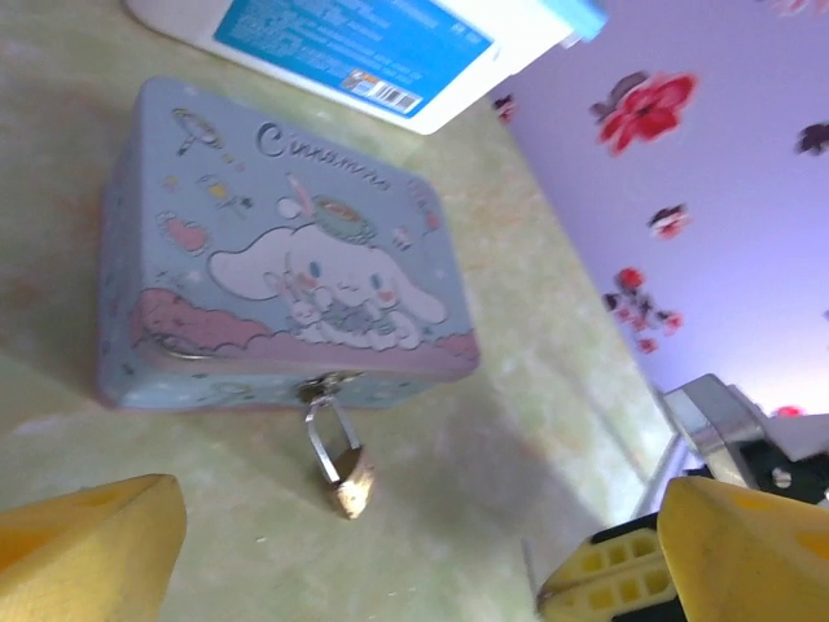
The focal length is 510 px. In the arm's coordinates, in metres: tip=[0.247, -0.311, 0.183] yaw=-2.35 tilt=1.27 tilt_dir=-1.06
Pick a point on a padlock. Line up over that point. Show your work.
Padlock: pixel (350, 473)
Spot straight below the gripper: (132, 578)
Gap right in the picture ≈ 0.081 m
Gap up in the picture ≈ 0.056 m
Picture right, in the arm's axes = (cos(yaw), sin(yaw)) = (cos(-2.35), sin(-2.35)) = (-0.703, -0.711)
Picture up, in the arm's axes = (-sin(yaw), cos(yaw)) = (0.711, -0.703)
Move = gap right · picture right + gap up · picture up = 0.081 · (-0.703, -0.711) + 0.056 · (0.711, -0.703) = (-0.017, -0.097) m
Target = tip + move = (0.247, -0.311) + (-0.017, -0.097) = (0.230, -0.408) m
Length of the move = √((-0.017)² + (-0.097)²) = 0.098 m
Lined up already (within 0.02 m)? 0.098 ≥ 0.02, so no
